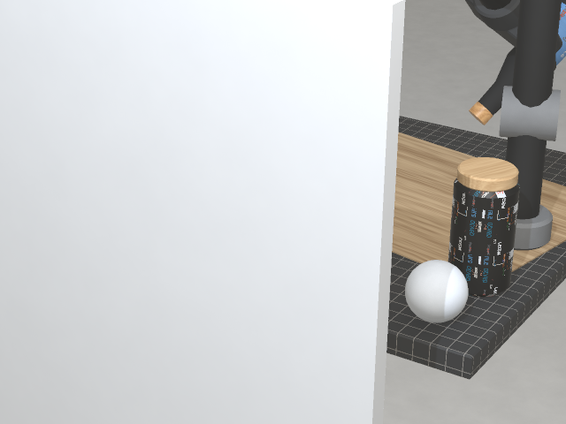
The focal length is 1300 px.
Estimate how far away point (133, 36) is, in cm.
109.9
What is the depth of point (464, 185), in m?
1.38
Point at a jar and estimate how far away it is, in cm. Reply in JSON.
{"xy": [485, 223], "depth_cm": 138.4}
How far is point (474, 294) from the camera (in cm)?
142.2
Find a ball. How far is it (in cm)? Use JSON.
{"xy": [436, 291], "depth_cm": 133.9}
